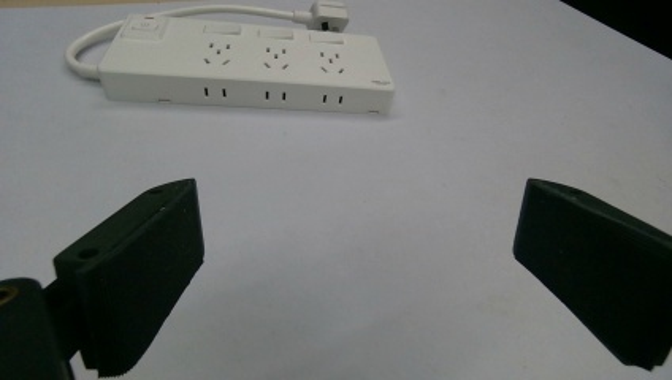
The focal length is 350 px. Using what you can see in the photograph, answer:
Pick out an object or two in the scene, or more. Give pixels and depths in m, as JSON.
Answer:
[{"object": "power strip", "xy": [244, 67], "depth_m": 0.254}]

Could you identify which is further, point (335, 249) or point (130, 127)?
point (130, 127)

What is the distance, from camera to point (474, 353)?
0.17 metres

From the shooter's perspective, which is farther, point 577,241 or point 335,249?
point 335,249

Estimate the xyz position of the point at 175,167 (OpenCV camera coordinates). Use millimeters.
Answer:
(-100, -15, 214)

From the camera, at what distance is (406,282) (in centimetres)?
18.8

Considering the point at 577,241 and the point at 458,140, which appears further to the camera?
the point at 458,140

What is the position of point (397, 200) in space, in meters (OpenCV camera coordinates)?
(0.040, 0.007, 0.225)

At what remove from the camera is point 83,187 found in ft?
0.64

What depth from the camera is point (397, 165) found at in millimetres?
245

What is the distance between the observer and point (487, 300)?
0.621 feet

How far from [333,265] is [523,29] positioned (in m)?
0.44

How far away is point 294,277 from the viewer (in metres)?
0.18

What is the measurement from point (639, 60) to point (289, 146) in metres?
0.51

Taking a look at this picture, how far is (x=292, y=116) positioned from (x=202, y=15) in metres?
0.18

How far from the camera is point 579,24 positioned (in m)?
0.50

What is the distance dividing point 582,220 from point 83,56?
13.63 inches

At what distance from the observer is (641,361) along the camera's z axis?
6.7cm
